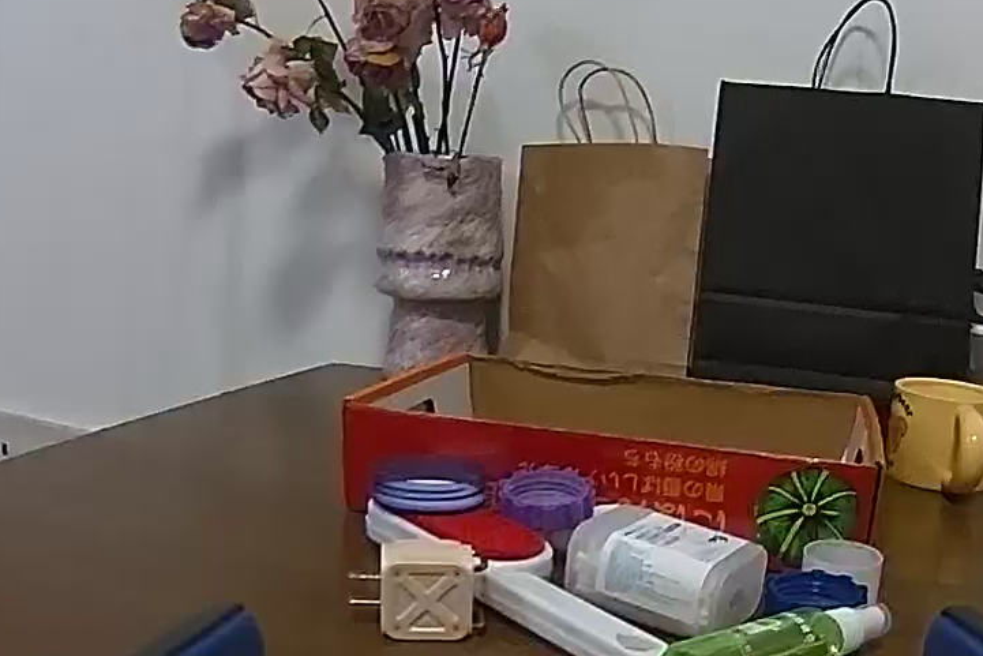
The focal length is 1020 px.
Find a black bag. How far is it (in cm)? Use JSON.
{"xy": [841, 224], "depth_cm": 90.6}
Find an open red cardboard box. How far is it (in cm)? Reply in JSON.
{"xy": [610, 449], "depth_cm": 59.1}
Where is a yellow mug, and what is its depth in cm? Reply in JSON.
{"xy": [946, 435], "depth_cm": 77.0}
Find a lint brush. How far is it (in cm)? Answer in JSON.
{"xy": [582, 626], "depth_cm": 45.4}
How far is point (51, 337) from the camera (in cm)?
133.5
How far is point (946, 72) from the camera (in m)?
0.959
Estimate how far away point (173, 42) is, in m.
1.207
